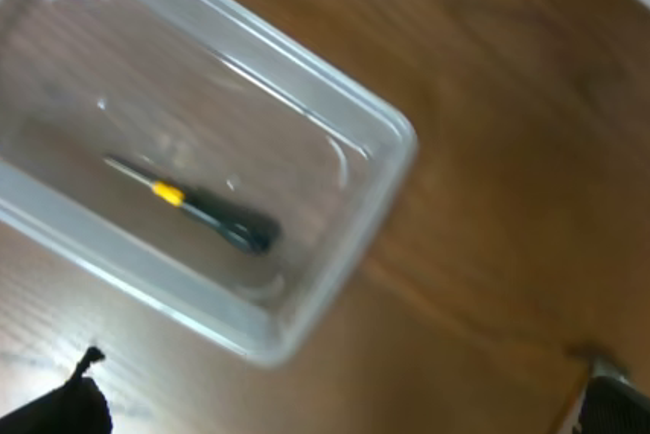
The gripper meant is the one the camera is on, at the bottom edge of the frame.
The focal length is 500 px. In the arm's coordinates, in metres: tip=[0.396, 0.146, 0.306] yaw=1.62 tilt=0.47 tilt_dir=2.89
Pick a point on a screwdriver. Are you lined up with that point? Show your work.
Screwdriver: at (247, 229)
Where the gripper would land: (284, 287)
Gap right in the image ~ -0.031 m
Gap up in the image ~ 0.049 m
Image right, in the arm's axes = (cos(yaw), sin(yaw)) = (cos(1.62), sin(1.62)) = (-0.049, 0.999)
Image up, in the arm's axes = (-sin(yaw), cos(yaw)) = (-0.999, -0.049)
Move = gap right * image right + gap up * image up = -0.031 * (-0.049, 0.999) + 0.049 * (-0.999, -0.049) = (-0.047, -0.033) m
Goal = tip + move = (0.396, 0.146) + (-0.047, -0.033) = (0.349, 0.113) m
Length of the move = sqrt((-0.047)**2 + (-0.033)**2) = 0.057 m
Lined up (within 0.02 m)? 0.057 >= 0.02, so no
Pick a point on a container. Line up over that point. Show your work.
Container: at (41, 69)
Where the gripper would land: (284, 287)
Gap right in the image ~ -0.191 m
Gap up in the image ~ 0.172 m
Image right, in the arm's axes = (cos(yaw), sin(yaw)) = (cos(1.62), sin(1.62)) = (-0.049, 0.999)
Image up, in the arm's axes = (-sin(yaw), cos(yaw)) = (-0.999, -0.049)
Move = gap right * image right + gap up * image up = -0.191 * (-0.049, 0.999) + 0.172 * (-0.999, -0.049) = (-0.162, -0.199) m
Goal = tip + move = (0.396, 0.146) + (-0.162, -0.199) = (0.234, -0.053) m
Length of the move = sqrt((-0.162)**2 + (-0.199)**2) = 0.257 m
Lined up before the move (within 0.02 m)? 0.257 >= 0.02, so no
